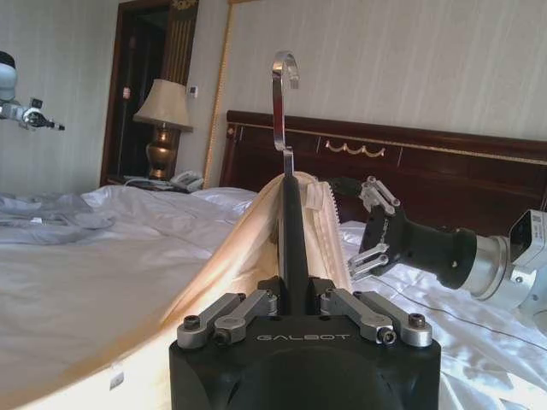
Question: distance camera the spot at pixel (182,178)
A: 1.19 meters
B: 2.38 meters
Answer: B

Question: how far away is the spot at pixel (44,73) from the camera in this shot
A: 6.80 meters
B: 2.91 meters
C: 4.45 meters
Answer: B

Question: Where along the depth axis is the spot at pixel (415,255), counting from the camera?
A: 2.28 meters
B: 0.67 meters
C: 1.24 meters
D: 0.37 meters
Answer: D

